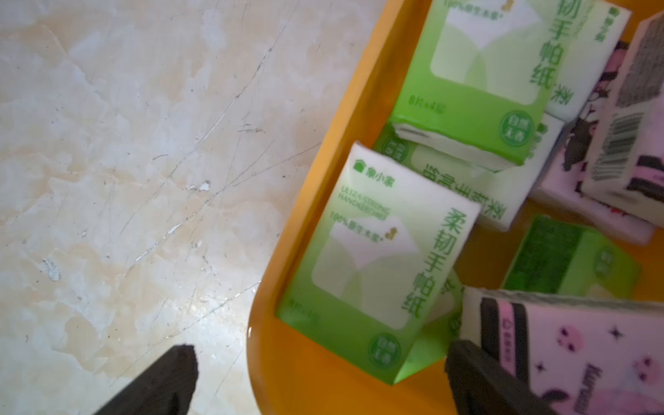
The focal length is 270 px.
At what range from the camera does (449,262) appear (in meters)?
0.105

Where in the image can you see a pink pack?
[602,371]

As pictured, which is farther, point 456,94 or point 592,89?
point 592,89

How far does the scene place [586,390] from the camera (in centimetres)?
9.1

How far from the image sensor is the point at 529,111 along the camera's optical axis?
0.108m

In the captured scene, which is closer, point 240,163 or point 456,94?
point 456,94

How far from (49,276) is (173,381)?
169 millimetres

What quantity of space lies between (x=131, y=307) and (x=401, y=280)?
174mm

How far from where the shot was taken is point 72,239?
0.572 feet

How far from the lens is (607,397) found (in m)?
0.091

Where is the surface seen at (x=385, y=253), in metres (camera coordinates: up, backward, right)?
(-0.017, -0.107, 0.020)

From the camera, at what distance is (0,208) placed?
0.176m

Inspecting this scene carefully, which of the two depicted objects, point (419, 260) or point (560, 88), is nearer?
point (419, 260)

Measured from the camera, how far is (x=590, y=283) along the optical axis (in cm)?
12.7

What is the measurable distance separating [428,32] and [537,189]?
0.089 metres

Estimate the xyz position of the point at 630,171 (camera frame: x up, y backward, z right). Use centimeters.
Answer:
(1.3, -11.1, 11.3)

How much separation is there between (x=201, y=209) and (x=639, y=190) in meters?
0.209

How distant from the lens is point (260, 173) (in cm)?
17.2
